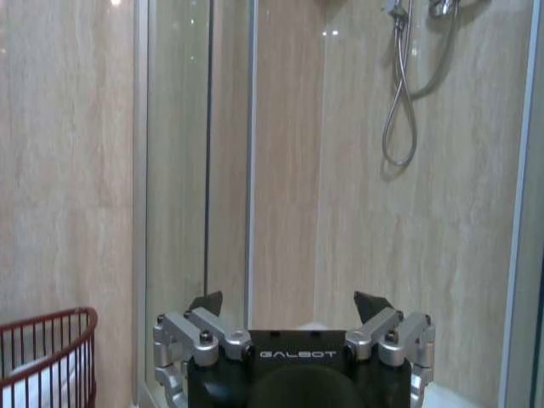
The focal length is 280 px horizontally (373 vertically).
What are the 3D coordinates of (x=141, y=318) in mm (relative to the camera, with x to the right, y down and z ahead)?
(-378, 233, 777)

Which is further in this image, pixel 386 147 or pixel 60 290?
pixel 386 147

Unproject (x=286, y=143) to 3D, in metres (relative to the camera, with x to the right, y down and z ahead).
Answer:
(0.045, -0.209, 1.193)

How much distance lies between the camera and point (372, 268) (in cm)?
113.1

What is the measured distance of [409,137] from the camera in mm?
1038

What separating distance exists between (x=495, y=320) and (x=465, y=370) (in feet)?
0.527

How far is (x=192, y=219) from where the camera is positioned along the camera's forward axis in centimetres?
59.7

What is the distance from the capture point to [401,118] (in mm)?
1058

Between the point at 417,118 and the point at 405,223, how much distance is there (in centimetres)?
29.4

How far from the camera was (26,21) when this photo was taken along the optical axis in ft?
2.088

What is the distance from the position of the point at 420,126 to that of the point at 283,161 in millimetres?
531

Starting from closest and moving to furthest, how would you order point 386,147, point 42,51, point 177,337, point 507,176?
point 177,337
point 42,51
point 507,176
point 386,147

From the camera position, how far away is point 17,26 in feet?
2.058

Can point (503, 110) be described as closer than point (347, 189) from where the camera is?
Yes

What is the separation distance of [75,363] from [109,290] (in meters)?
0.192

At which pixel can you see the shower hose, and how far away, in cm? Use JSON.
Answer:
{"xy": [399, 94], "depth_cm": 106.2}

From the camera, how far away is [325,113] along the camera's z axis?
1.299m

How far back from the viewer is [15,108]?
0.630 meters
